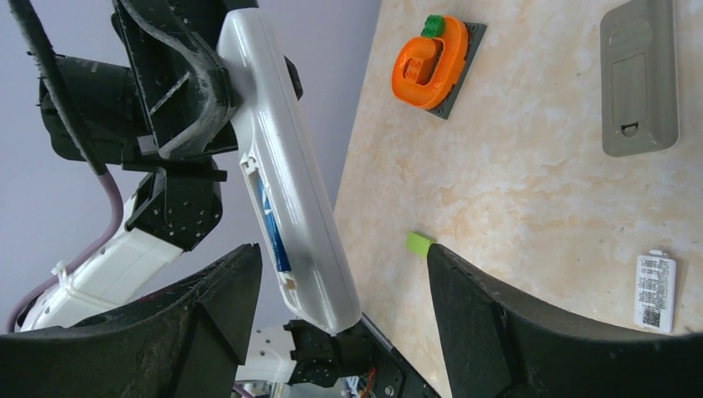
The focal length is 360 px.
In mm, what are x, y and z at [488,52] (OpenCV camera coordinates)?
(174, -189, 452)

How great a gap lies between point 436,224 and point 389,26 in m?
0.41

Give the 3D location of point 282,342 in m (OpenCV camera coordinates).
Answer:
(-0.098, 0.200, 0.504)

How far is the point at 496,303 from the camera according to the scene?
85mm

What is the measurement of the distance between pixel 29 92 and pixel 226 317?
67.9cm

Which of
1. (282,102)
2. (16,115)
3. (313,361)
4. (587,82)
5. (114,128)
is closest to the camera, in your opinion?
(282,102)

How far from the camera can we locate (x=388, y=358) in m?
0.54

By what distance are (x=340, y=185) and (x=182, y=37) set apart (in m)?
0.69

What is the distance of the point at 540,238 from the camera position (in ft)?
1.18

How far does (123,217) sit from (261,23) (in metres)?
0.26

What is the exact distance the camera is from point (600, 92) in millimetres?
327

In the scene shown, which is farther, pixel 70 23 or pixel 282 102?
pixel 70 23

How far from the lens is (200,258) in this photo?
2.420ft

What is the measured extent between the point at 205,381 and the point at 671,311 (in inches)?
12.79

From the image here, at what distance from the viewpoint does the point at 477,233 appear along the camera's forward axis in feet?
1.42

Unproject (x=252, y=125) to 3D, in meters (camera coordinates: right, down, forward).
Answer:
(-0.038, -0.029, 0.137)

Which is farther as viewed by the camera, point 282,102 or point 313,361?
point 313,361

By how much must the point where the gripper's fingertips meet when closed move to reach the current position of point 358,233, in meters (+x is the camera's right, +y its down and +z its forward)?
(0.017, 0.040, 0.529)

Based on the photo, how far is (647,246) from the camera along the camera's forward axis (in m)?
0.28

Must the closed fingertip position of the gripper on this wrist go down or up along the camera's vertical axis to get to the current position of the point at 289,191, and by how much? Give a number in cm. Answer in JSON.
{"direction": "up", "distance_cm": 2.4}

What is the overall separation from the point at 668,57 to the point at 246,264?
1.126ft

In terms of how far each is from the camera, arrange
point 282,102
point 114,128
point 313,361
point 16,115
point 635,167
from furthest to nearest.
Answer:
point 16,115 → point 313,361 → point 635,167 → point 114,128 → point 282,102

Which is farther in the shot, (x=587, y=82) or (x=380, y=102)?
(x=380, y=102)

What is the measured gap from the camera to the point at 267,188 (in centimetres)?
14.0

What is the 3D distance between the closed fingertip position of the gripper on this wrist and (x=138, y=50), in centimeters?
14.6

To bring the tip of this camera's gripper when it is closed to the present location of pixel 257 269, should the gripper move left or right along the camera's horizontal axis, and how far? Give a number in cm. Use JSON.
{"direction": "left", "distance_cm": 3.3}

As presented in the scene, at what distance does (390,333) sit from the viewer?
0.56 m
